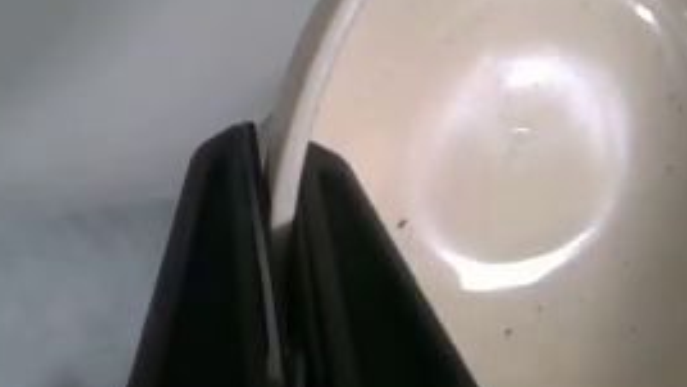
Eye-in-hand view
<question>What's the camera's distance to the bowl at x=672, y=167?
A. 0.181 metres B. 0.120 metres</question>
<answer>A</answer>
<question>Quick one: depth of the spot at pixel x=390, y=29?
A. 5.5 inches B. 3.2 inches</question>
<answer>A</answer>
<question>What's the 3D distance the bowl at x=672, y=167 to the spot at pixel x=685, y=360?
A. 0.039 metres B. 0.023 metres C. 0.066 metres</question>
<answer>A</answer>
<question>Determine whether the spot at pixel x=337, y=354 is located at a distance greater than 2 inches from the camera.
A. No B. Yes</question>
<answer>B</answer>
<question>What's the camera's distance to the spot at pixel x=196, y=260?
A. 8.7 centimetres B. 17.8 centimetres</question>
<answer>A</answer>
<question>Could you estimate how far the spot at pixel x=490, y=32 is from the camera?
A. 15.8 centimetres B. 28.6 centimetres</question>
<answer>A</answer>
